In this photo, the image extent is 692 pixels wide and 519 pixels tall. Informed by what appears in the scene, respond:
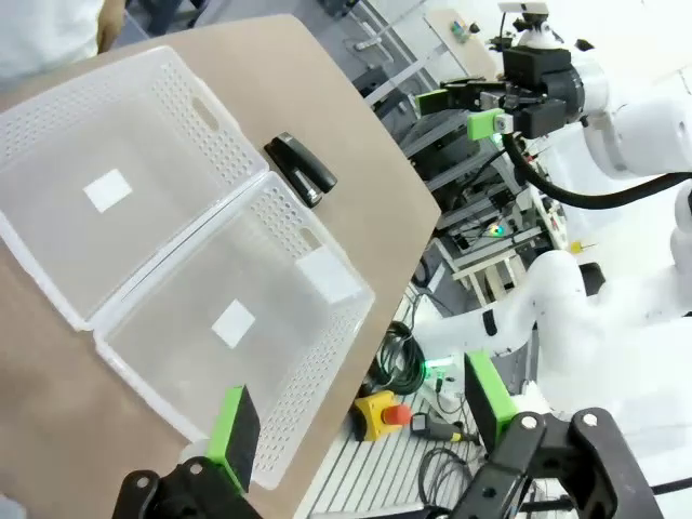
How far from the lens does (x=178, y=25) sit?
1556 millimetres

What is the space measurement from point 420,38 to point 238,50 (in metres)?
3.22

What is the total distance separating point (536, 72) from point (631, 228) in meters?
3.24

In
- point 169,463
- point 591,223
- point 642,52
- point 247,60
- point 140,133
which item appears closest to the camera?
point 169,463

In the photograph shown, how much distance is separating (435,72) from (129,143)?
3.50 m

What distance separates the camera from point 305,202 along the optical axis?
0.60 meters

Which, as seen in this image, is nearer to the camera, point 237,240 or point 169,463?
point 169,463

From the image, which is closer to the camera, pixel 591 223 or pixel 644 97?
pixel 644 97

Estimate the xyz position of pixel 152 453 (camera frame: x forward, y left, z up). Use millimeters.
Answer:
(317, 188, -182)

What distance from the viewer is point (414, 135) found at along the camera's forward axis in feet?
8.39

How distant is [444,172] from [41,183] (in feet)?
7.96

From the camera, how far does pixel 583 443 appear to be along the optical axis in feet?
0.27

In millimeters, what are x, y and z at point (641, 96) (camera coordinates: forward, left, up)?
(344, -354, 203)

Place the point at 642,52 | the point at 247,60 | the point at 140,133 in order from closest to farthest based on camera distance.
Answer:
the point at 140,133, the point at 247,60, the point at 642,52

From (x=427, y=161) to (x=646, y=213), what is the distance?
6.486 feet

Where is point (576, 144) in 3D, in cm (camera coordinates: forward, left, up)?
(206.3, -142.0, 75.1)

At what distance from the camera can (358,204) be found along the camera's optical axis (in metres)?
0.69

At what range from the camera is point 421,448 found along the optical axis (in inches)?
30.73

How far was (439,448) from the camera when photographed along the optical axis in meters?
0.81

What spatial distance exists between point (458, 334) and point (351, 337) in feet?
1.33

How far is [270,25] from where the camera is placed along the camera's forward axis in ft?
2.26

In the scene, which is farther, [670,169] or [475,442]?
[475,442]

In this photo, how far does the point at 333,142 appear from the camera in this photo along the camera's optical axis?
70.2cm
